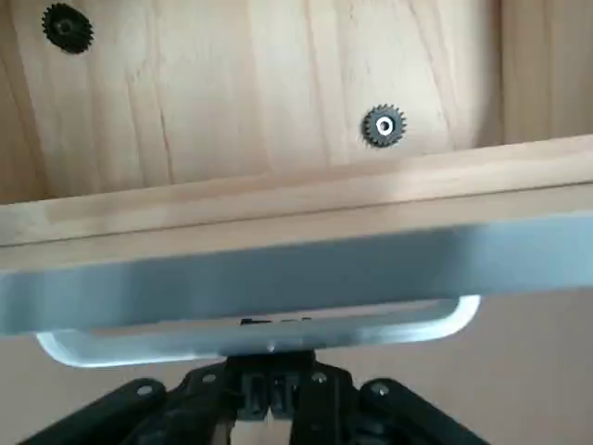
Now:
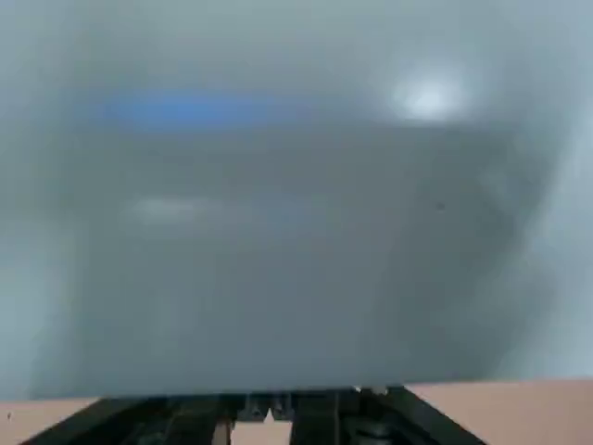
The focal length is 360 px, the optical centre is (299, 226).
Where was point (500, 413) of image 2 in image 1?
[531, 299]
